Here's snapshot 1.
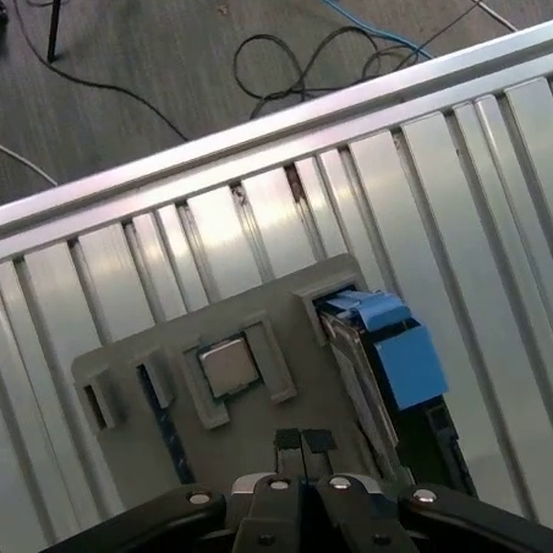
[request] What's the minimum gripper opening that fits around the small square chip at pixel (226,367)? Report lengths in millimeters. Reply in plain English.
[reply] Approximately 32 mm.
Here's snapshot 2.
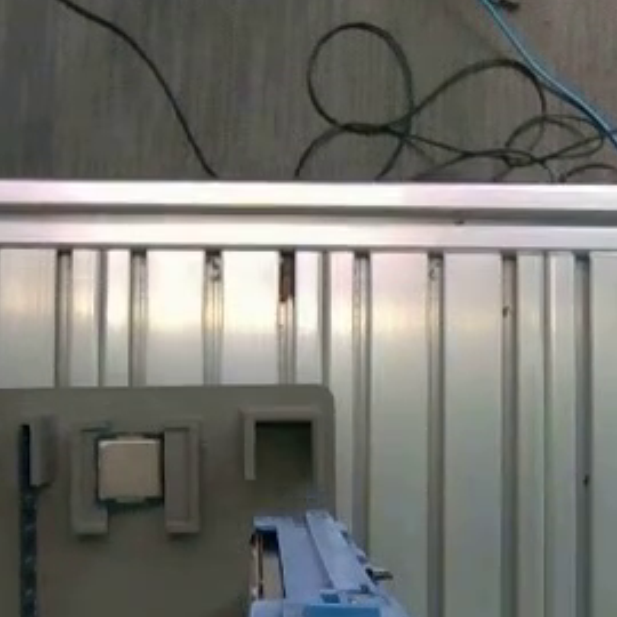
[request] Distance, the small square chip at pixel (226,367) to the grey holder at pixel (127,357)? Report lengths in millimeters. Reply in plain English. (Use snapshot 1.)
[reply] About 68 mm.
